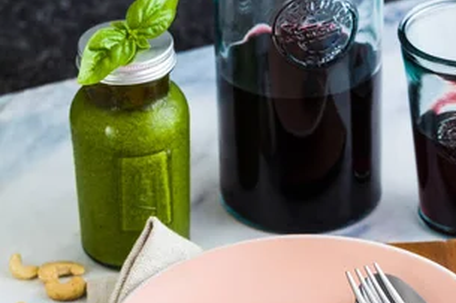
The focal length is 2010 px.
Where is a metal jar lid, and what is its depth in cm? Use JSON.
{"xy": [141, 60], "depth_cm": 108.3}
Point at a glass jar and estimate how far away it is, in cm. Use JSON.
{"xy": [299, 17], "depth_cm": 110.9}
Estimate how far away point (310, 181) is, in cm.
116.5
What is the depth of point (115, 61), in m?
1.071
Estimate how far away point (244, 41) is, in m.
1.145
